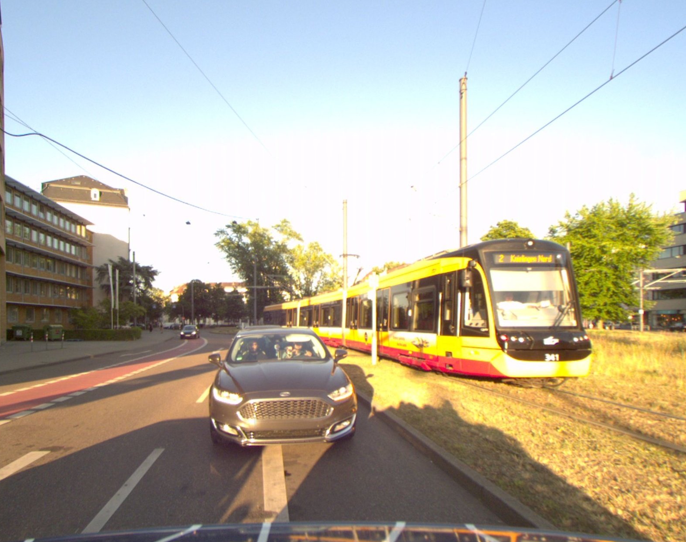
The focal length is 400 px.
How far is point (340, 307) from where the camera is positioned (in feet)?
72.3

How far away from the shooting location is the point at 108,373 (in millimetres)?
12651

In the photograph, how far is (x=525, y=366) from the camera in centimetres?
915

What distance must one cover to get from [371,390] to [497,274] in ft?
12.8

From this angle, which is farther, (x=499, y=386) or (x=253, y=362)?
(x=499, y=386)

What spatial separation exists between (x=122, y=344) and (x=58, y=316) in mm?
25305

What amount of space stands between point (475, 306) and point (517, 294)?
1144 millimetres

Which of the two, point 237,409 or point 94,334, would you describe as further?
point 94,334

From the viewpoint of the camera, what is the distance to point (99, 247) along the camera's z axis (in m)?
57.0

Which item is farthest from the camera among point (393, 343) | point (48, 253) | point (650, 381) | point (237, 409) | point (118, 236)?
point (118, 236)

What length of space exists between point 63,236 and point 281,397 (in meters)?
55.1

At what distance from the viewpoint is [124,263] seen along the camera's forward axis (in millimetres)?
55007

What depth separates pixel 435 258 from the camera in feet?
40.1

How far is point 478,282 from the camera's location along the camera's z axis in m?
9.89

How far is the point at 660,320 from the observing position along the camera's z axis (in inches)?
3532

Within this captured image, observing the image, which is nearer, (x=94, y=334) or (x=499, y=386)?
(x=499, y=386)

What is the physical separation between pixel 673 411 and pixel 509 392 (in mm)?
2678

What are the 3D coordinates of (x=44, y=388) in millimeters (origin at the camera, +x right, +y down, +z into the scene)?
(-8385, 3226, 9448)

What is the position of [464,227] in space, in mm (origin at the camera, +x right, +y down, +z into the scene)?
(4548, -1600, 17343)

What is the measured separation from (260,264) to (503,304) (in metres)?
60.0

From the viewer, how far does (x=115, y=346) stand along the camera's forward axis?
26551mm

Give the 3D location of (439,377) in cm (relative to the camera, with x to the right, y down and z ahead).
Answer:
(268, 315, 1194)

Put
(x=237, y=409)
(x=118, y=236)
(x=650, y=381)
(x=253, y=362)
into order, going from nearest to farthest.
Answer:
1. (x=237, y=409)
2. (x=253, y=362)
3. (x=650, y=381)
4. (x=118, y=236)
